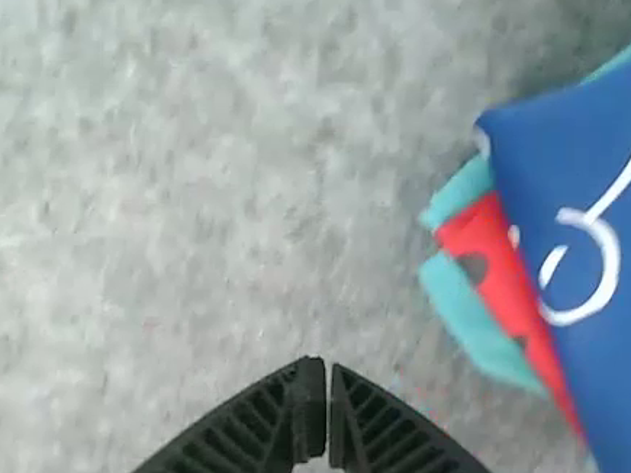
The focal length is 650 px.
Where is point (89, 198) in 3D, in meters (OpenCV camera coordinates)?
(-0.069, -0.011, 0.208)

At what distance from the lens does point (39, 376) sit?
0.230 meters

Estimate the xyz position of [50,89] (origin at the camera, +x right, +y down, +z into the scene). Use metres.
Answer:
(-0.076, -0.042, 0.198)

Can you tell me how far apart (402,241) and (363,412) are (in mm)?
95

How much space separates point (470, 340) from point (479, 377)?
39mm

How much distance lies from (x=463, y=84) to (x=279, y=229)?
7.1 centimetres

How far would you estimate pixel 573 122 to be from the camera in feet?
0.476

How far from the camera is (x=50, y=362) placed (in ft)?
0.746

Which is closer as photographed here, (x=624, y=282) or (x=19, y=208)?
(x=624, y=282)

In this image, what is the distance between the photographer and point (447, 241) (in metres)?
0.168

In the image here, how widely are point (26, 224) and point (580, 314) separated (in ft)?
0.543

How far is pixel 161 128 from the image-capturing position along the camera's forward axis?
20.0 centimetres

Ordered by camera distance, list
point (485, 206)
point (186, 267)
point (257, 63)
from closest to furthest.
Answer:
1. point (485, 206)
2. point (257, 63)
3. point (186, 267)

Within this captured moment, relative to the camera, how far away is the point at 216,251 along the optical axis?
211mm

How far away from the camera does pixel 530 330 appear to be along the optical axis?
0.538 feet

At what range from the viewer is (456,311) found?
0.603 ft

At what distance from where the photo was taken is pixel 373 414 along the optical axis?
0.390 ft

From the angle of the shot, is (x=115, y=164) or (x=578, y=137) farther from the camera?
(x=115, y=164)

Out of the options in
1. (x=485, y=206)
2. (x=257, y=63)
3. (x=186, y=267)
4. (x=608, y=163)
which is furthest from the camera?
(x=186, y=267)

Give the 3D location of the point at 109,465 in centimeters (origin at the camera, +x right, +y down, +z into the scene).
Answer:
(-7.4, 8.2, 24.0)

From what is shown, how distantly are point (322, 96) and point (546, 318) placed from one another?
3.52 inches

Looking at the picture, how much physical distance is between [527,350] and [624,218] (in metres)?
0.044

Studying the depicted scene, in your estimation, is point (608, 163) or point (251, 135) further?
point (251, 135)
